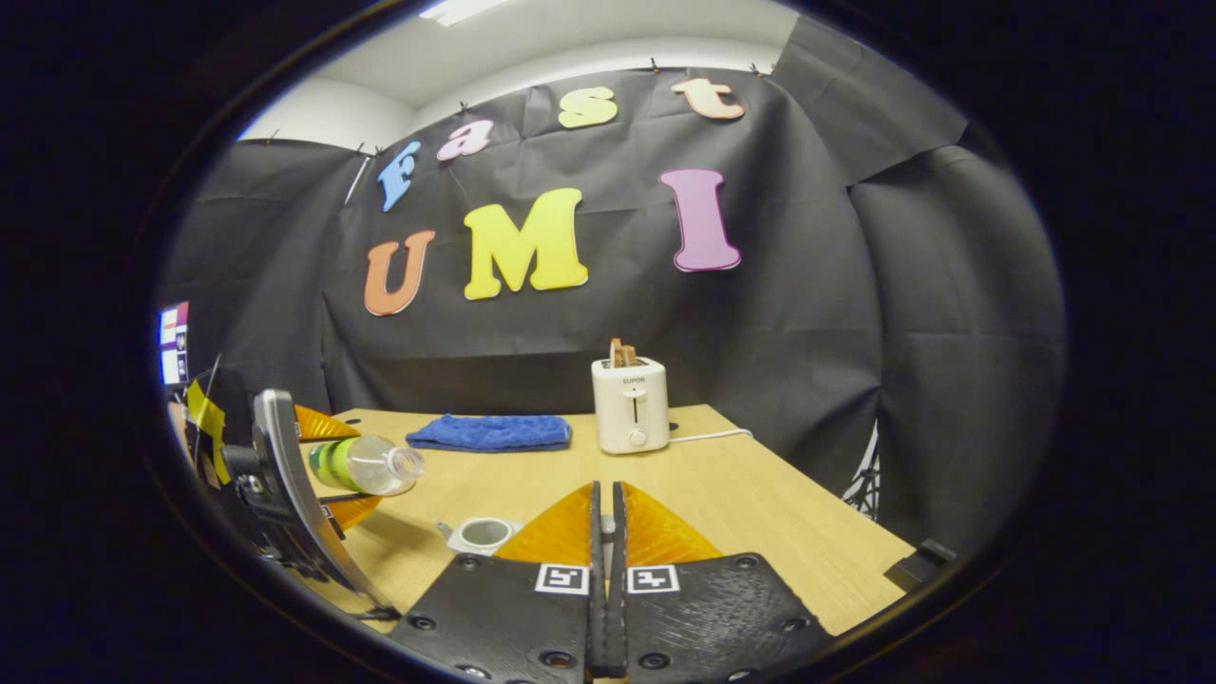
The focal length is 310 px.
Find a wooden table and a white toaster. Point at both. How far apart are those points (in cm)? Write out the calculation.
Wooden table: at (760, 514), depth: about 27.3 cm
White toaster: at (630, 404), depth: about 49.8 cm
Difference in the image plane: about 18.0 cm
Depth difference = 49.8 - 27.3 = 22.5 cm
Distance = sqrt(difference in the image plane^2 + depth difference^2) = sqrt(18.0^2 + 22.5^2) = 28.8 cm
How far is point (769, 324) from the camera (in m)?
0.668
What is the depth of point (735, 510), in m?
0.293
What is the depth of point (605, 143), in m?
0.735
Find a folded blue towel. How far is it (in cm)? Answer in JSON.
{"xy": [489, 432], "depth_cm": 57.5}
